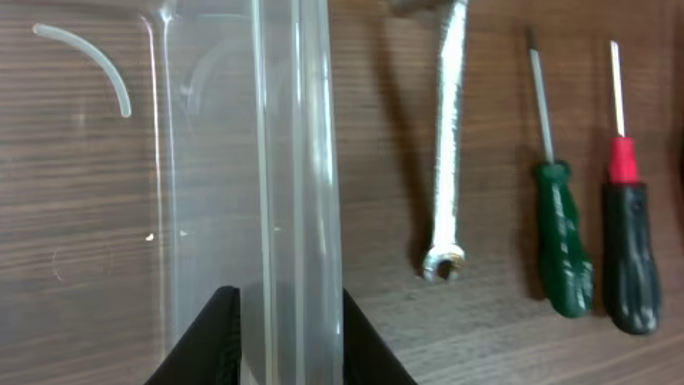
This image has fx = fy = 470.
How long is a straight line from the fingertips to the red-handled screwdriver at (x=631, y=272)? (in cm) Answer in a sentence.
Distance from the claw tips to the red-handled screwdriver at (x=631, y=272) is estimated at 21.1cm.
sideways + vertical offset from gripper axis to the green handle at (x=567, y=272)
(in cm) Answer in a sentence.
Aligning the claw with the green handle at (x=567, y=272) in gripper coordinates takes 12.5cm to the right and 7.0cm down.
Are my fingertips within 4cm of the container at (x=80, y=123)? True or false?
False
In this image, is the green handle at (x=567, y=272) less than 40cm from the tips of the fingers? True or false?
True
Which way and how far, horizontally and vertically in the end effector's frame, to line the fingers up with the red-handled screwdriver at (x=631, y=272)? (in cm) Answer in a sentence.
The sideways and vertical offset from the gripper's axis to the red-handled screwdriver at (x=631, y=272) is 16.7cm to the right and 8.1cm down.
